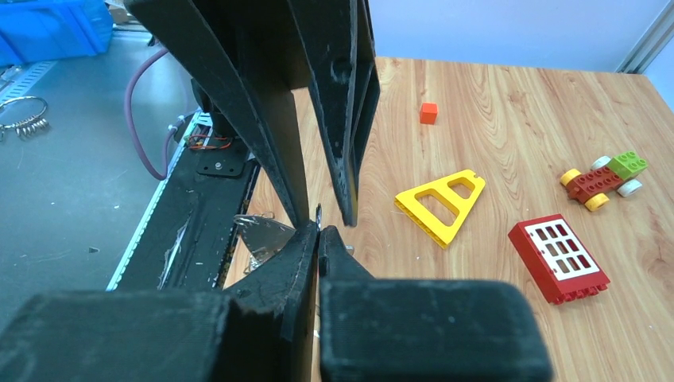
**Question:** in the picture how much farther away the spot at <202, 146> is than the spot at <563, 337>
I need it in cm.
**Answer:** 16.6 cm

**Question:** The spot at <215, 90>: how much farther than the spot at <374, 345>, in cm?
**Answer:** 9.9 cm

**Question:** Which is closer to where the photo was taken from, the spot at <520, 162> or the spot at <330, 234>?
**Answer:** The spot at <330, 234>

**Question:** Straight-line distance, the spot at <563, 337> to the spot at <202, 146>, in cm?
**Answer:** 55.1 cm

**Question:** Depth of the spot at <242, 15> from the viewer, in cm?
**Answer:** 12.5 cm

